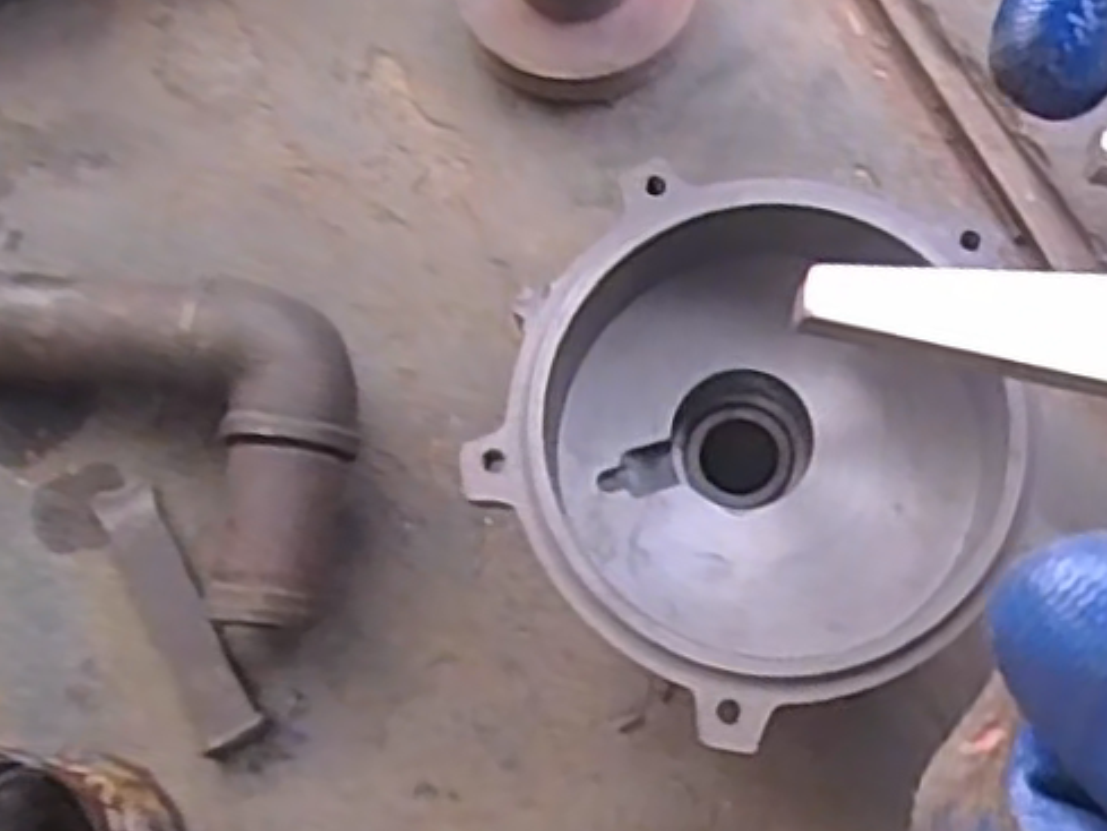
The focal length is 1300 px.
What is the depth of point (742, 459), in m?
0.474
